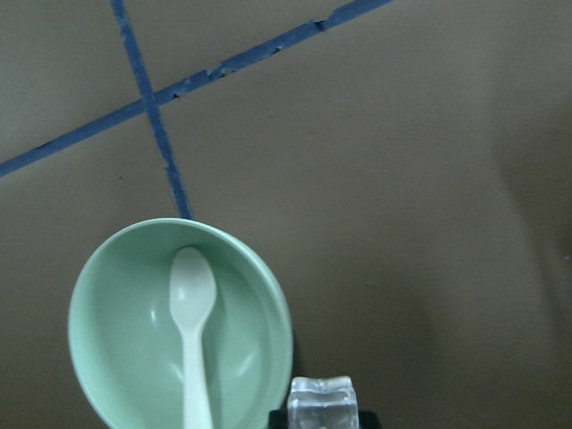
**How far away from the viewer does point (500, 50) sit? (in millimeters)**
Roughly 235 millimeters.

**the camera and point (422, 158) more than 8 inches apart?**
Yes.

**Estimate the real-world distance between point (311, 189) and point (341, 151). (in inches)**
Roughly 1.2 inches.

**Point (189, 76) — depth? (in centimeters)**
The camera is 28.1 centimeters from point (189, 76).

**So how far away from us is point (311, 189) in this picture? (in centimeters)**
26.3 centimeters from the camera.

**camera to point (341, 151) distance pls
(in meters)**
The camera is 0.258 meters from point (341, 151).

